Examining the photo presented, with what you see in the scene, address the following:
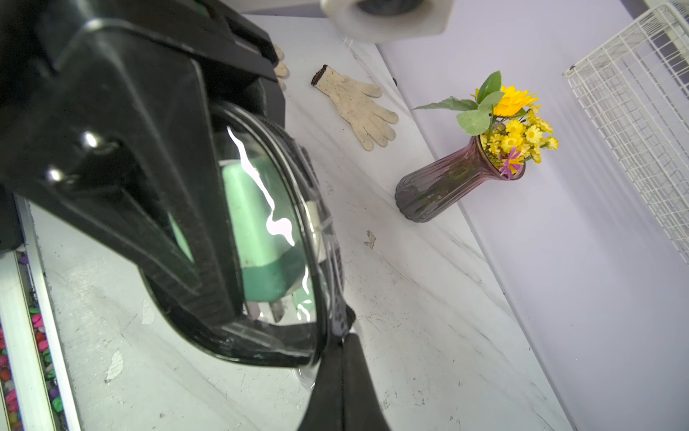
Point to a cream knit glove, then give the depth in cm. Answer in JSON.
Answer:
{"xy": [358, 104], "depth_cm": 56.2}

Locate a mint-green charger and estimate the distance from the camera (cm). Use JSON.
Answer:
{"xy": [257, 223], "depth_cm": 8.0}

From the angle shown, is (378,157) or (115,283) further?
(378,157)

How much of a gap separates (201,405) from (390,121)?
23.61 inches

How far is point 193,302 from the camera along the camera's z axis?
0.086 metres

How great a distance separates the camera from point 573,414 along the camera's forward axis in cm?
54.1

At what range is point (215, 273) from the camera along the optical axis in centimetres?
7.9

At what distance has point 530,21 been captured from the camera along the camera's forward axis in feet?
1.381

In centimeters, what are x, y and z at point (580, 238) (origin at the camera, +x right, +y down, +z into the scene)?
(45.0, 4.9, 45.1)

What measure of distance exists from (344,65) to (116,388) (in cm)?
67.0

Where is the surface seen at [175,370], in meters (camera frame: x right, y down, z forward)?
(-0.208, 0.188, 0.304)

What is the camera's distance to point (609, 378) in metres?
0.476

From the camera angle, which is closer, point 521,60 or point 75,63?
point 75,63

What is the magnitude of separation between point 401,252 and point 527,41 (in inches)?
16.69

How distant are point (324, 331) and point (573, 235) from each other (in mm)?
585

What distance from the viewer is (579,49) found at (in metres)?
0.383

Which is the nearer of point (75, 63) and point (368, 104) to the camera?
point (75, 63)

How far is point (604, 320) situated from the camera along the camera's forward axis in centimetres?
45.6

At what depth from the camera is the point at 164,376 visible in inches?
11.75
